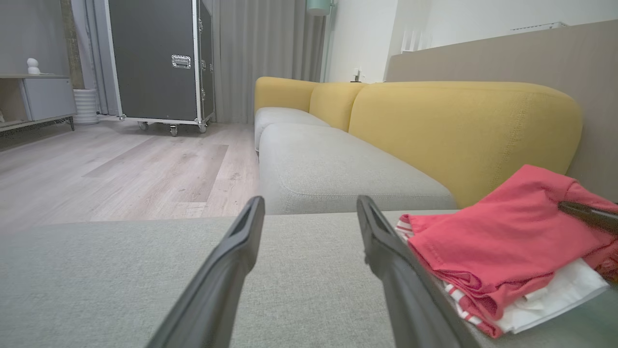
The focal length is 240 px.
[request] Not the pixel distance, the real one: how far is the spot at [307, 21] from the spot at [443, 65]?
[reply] 266 cm
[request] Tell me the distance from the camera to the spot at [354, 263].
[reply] 29 cm
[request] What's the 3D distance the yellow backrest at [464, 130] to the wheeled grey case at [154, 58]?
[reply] 247 cm
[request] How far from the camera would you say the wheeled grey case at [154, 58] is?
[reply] 204 cm
